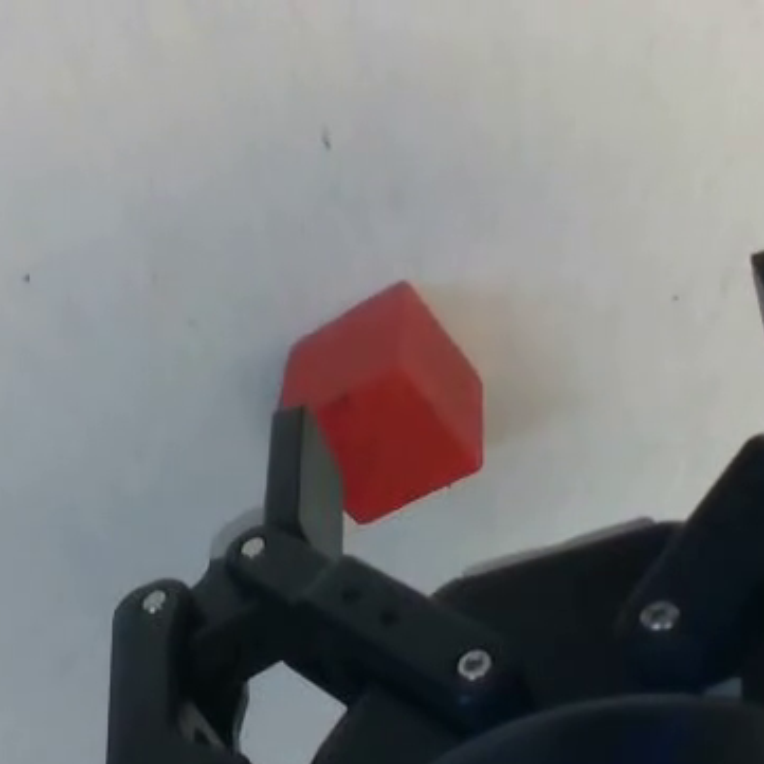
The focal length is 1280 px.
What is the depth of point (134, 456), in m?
0.478
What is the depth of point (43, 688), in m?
0.570
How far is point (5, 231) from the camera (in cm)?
42.0
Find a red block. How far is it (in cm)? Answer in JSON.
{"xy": [390, 390], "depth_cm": 38.7}
